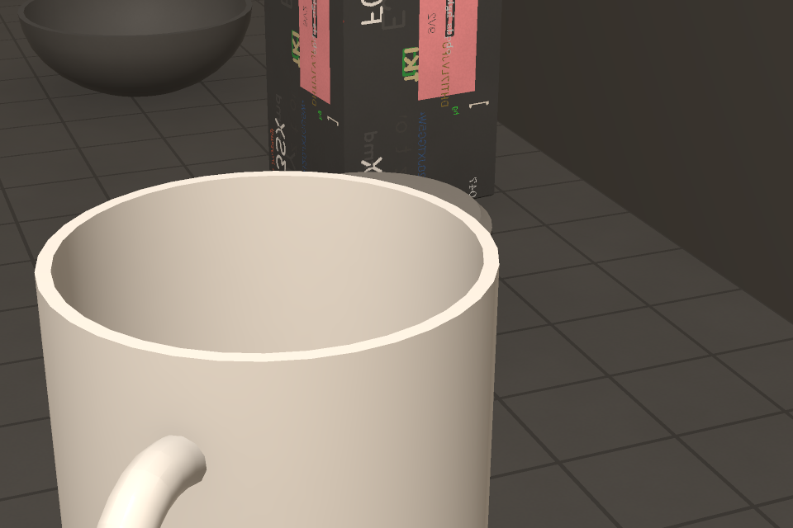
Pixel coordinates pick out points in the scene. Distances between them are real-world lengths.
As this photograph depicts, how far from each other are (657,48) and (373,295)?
775mm

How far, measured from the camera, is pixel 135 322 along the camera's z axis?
12.34 inches

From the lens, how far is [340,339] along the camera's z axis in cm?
33.1

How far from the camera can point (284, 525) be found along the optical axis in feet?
0.822

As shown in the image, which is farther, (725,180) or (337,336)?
(725,180)

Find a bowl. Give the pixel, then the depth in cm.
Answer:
(135, 54), 67.9 cm

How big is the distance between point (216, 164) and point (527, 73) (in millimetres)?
668

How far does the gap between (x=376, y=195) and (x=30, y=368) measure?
7.56 inches

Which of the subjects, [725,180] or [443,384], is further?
[725,180]

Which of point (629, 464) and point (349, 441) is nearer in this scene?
point (349, 441)

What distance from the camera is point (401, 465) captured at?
255 millimetres

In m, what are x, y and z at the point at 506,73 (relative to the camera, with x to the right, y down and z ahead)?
(0.102, -0.177, 1.295)

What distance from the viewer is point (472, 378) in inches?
10.41

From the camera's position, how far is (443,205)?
30.0 centimetres

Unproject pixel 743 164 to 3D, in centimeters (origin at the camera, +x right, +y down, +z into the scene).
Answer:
(24.1, -6.9, 97.2)

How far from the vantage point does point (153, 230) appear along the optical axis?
309 mm

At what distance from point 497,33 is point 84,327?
0.353m

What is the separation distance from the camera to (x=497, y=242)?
555 millimetres
